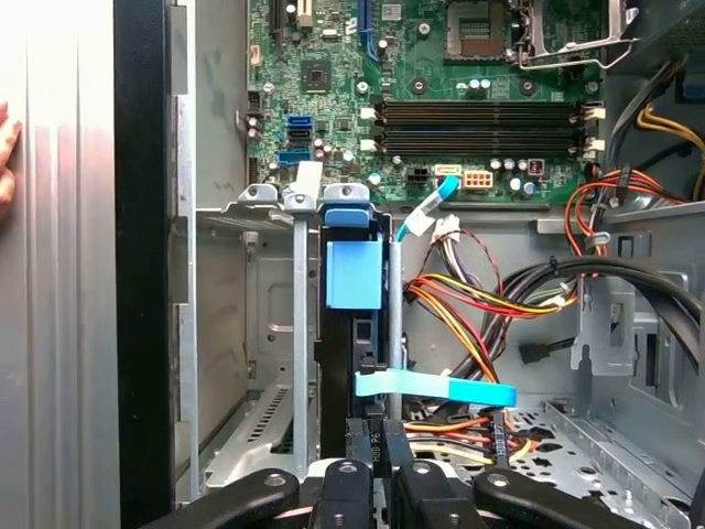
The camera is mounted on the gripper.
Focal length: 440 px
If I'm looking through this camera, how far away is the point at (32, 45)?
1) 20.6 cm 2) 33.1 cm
2) 33.1 cm
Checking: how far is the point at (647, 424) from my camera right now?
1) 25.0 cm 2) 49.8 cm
1) 25.0 cm
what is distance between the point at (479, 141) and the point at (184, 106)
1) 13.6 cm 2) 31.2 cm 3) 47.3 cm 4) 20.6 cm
4) 20.6 cm
